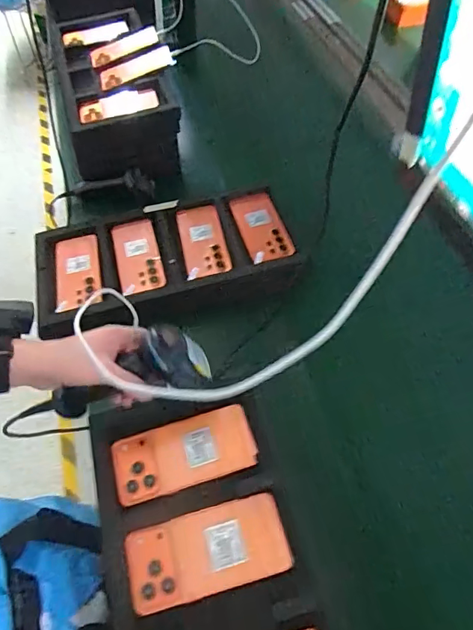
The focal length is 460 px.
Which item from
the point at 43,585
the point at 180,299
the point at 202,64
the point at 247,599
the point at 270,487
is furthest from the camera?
the point at 202,64

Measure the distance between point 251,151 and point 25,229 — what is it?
123.1 cm

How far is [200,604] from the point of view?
472 mm

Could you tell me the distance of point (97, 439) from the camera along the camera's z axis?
55.6cm

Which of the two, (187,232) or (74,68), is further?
(74,68)

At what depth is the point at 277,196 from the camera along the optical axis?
1301 millimetres

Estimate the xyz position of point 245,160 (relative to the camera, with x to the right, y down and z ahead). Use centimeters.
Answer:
(2.1, -41.8, 123.1)

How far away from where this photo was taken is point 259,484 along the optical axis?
52.9 cm

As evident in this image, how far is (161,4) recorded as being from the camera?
50.10 inches

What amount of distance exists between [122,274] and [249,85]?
0.59 meters

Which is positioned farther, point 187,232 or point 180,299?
point 187,232

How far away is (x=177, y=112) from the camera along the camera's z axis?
0.92 metres

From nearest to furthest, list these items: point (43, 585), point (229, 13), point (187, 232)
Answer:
point (43, 585) < point (187, 232) < point (229, 13)

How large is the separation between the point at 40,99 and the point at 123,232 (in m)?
2.01

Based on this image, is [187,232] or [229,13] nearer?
[187,232]

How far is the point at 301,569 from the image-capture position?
48.5 cm

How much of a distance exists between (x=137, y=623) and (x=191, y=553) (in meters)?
0.08

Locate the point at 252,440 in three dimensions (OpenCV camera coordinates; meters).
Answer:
(0.016, 0.144, 0.552)

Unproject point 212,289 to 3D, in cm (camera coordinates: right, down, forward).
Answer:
(-4.4, -4.5, 77.8)

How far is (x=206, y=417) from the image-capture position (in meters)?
0.57

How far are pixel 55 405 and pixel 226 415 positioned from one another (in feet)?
0.65

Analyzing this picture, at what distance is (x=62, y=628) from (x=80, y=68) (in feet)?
3.56

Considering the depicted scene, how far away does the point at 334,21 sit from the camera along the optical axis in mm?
1447
